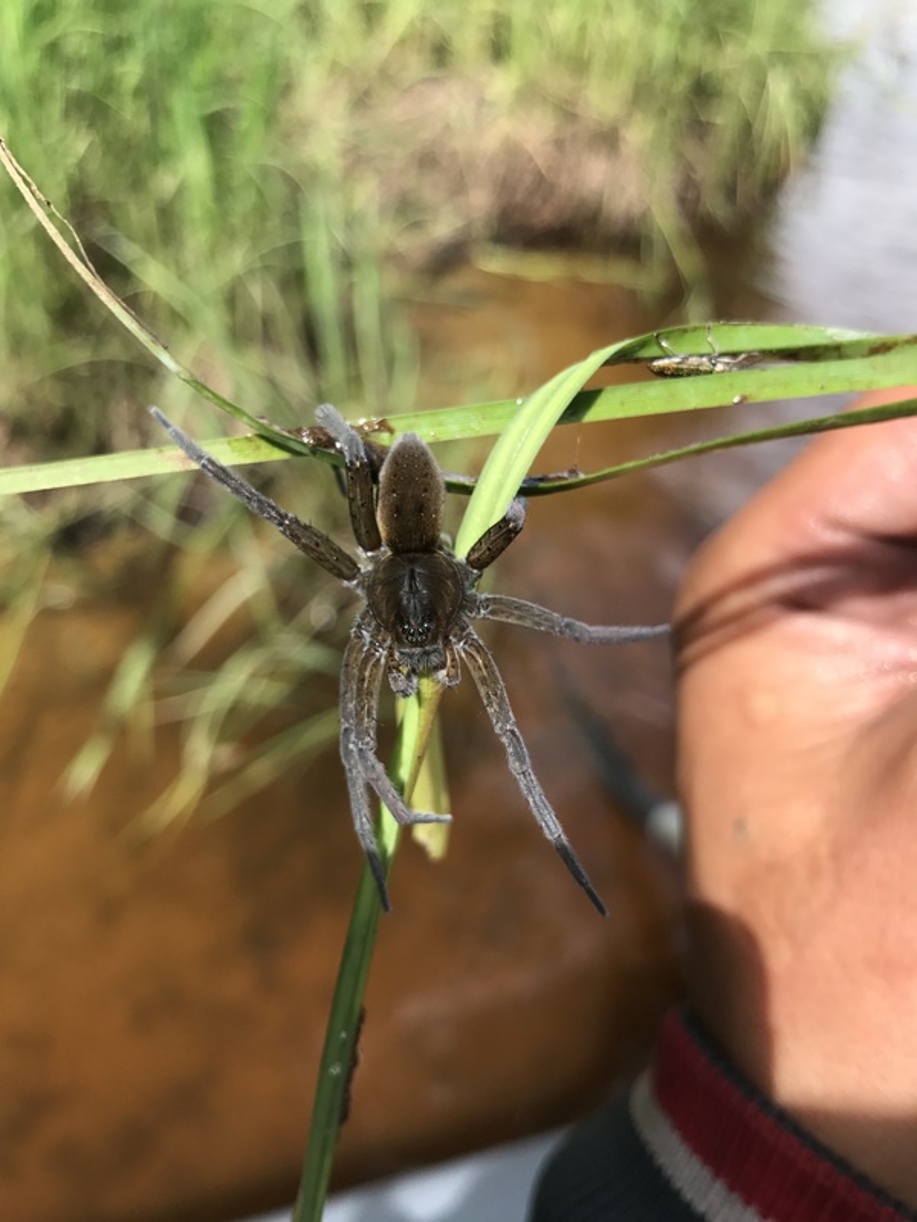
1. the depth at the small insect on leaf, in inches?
3.4
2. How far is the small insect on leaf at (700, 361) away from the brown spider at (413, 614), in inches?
1.3
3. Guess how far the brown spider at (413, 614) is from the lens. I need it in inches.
4.0
